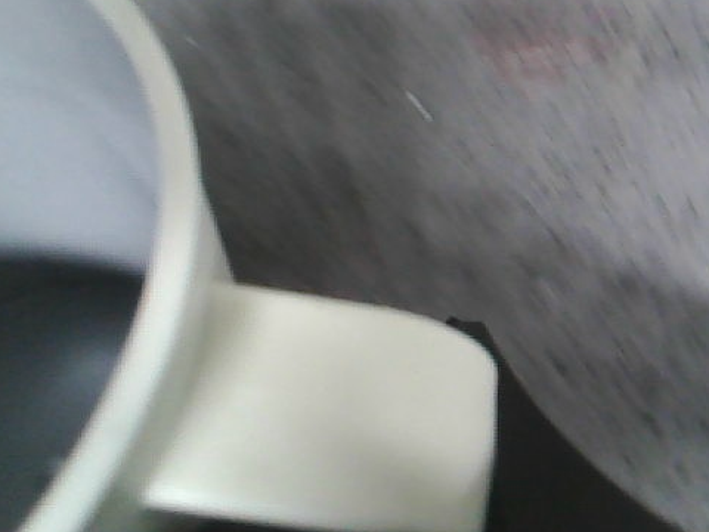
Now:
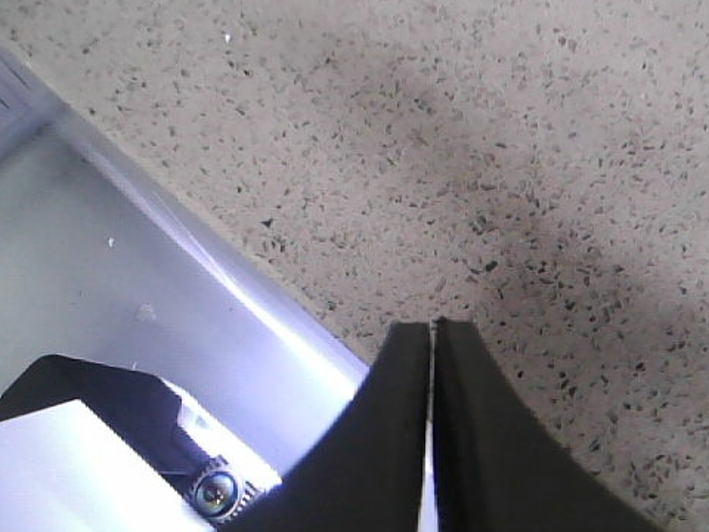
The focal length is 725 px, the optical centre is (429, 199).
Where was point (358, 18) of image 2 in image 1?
out of view
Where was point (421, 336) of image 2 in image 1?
on the gripper
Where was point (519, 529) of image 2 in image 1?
on the gripper
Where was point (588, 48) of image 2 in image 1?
out of view
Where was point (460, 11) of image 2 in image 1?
out of view
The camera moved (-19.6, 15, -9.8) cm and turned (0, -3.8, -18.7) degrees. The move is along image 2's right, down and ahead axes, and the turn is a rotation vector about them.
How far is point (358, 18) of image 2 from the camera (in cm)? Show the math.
In image 1: out of view, so can't triangulate
Depth by eye ≈ 24.4 cm
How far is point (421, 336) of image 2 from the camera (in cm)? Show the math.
In image 1: it moves with the camera, so can't triangulate
Depth by eye ≈ 10.6 cm
